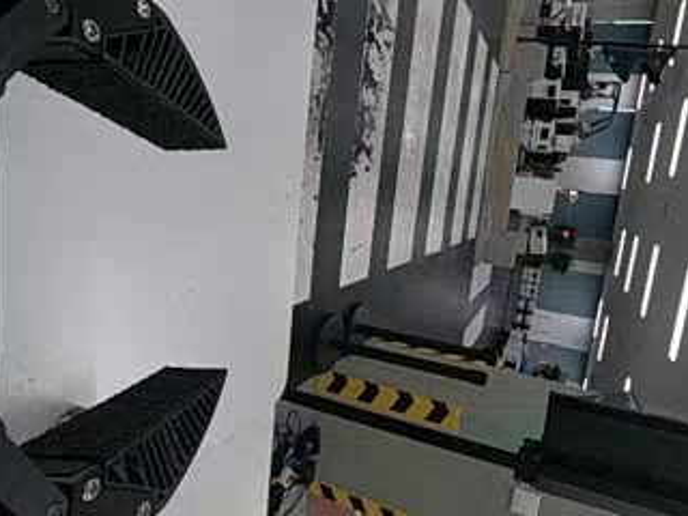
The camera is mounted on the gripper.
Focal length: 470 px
### Depth reading at the spot at pixel <228, 119>?
0.53 m.

### Quick one: the spot at pixel <231, 304> or the spot at pixel <600, 338>, which is farther out from the camera?
The spot at pixel <600, 338>.

### the spot at pixel <555, 250> vs the spot at pixel <342, 207>, which is further away
The spot at pixel <555, 250>.

